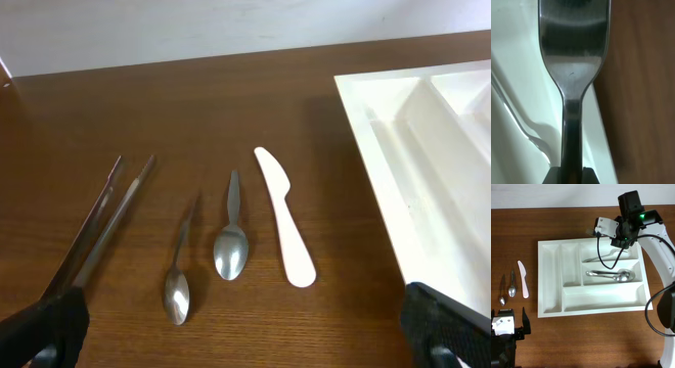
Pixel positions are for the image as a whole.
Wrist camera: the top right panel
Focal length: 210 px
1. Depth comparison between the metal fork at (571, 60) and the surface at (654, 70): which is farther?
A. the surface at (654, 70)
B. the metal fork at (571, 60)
A
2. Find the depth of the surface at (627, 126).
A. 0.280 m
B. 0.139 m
A
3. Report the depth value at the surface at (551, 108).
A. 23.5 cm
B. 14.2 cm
A
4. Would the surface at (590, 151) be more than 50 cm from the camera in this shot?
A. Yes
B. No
B
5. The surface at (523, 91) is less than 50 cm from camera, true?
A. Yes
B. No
A
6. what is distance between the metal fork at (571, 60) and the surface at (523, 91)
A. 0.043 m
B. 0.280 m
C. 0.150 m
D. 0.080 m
C
